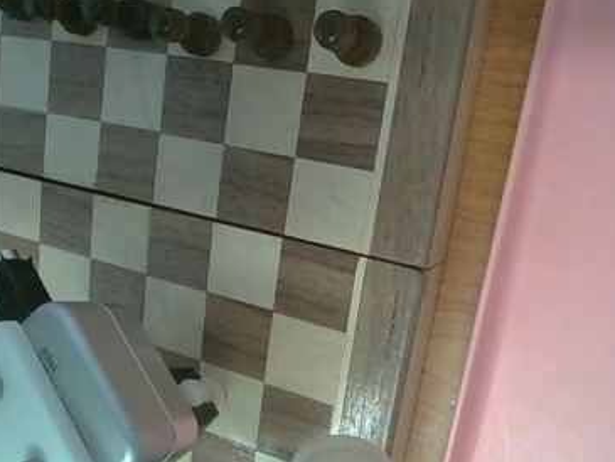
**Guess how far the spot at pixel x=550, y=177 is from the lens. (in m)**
0.221 m

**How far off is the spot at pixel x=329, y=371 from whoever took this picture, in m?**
0.243 m

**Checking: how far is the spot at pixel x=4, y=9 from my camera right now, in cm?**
28.7 cm

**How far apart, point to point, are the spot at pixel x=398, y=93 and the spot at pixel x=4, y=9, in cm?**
17.5 cm

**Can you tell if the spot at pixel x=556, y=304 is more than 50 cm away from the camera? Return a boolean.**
false

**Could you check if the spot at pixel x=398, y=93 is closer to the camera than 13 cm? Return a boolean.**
false

